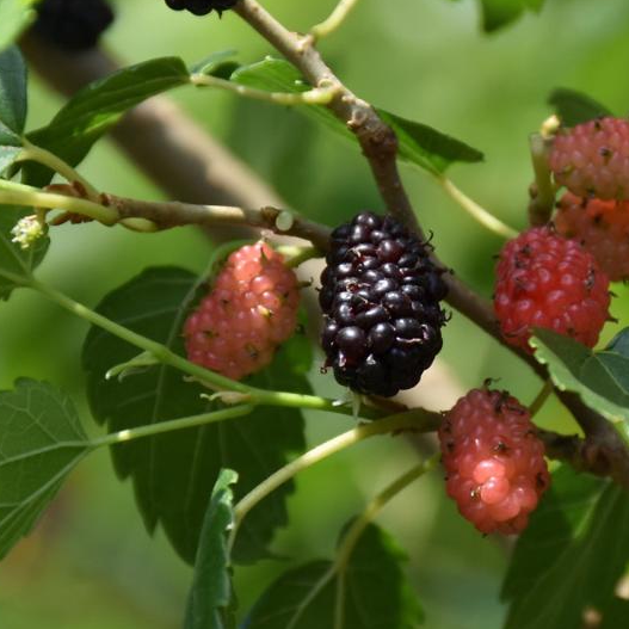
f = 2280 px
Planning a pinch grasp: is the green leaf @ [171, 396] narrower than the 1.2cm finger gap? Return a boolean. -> false
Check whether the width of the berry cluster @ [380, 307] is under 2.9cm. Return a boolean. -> true
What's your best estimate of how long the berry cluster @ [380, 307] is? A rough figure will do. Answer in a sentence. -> Based on the photo, the length of the berry cluster @ [380, 307] is estimated at 2cm.
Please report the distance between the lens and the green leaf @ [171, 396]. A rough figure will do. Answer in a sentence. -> The camera sees the green leaf @ [171, 396] at a depth of 27cm.
